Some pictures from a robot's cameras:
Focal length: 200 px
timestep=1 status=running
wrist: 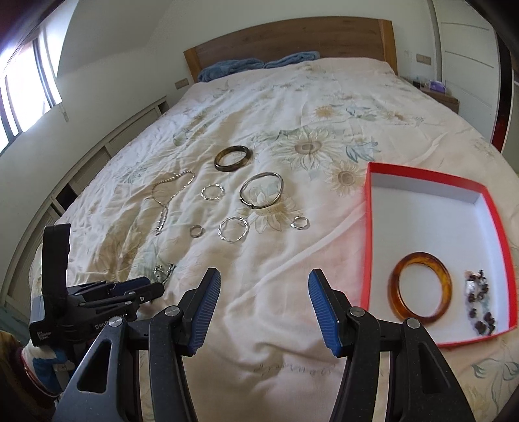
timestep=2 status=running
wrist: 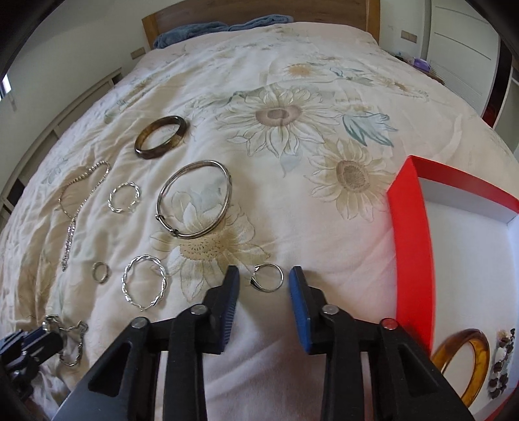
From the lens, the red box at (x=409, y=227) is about 3.5 inches away.
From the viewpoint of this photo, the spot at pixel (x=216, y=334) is 2.6 inches away.
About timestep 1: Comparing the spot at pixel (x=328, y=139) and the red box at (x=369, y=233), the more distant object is the spot at pixel (x=328, y=139).
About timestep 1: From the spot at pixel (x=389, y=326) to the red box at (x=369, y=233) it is 4.4 inches.
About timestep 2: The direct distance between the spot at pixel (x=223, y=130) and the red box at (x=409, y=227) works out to 7.2 inches.
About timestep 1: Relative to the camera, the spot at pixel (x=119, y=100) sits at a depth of 47.1 inches.
